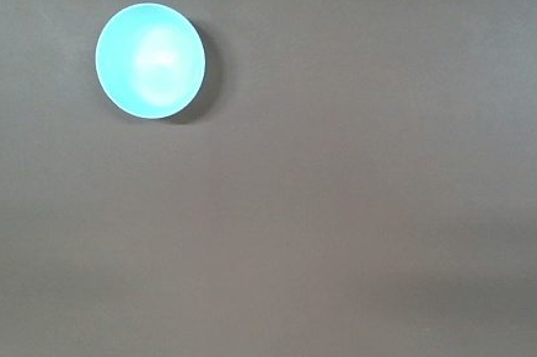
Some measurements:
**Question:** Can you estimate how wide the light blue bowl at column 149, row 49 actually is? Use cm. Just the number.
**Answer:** 11.9

